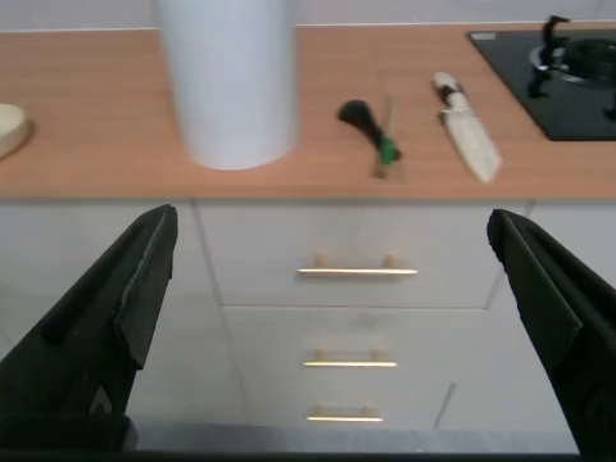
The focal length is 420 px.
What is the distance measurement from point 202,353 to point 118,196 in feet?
1.19

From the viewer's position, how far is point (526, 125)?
0.53m

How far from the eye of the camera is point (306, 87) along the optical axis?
61.0 centimetres

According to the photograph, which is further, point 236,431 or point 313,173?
point 236,431

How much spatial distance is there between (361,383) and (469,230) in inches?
16.43

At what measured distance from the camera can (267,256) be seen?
1.752ft

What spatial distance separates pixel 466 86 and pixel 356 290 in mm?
338

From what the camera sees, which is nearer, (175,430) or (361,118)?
(361,118)

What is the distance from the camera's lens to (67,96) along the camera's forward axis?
0.60 m

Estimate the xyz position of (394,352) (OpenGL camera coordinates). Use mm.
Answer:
(143, -202, -698)

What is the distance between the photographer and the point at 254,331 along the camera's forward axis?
2.186 feet

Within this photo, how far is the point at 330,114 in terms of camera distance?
21.66 inches

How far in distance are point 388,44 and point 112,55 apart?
0.48 m

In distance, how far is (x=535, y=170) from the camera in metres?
0.46

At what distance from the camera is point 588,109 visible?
55.0 cm

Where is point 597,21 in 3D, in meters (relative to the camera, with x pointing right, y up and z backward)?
(0.569, 0.414, -0.823)

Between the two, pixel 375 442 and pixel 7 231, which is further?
pixel 375 442

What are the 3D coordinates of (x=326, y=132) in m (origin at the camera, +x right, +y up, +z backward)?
(0.023, 0.121, -0.518)

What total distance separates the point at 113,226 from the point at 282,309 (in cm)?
26.0

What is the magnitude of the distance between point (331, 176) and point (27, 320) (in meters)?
0.57

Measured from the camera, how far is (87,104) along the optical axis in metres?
0.58
